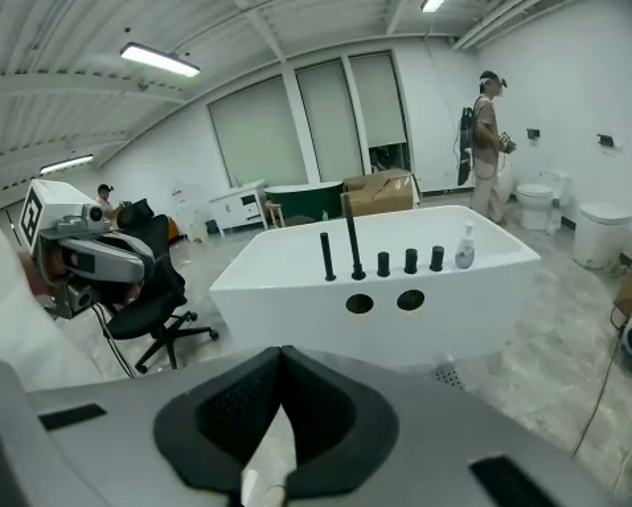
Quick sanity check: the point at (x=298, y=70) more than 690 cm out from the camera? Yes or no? No
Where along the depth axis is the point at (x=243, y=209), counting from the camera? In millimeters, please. 3374 mm
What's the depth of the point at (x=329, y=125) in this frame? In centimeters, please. 319.7 cm
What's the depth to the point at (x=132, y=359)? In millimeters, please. 1113 mm
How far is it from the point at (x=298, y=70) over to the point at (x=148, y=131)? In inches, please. 135.4 in
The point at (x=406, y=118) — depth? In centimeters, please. 292.7 cm
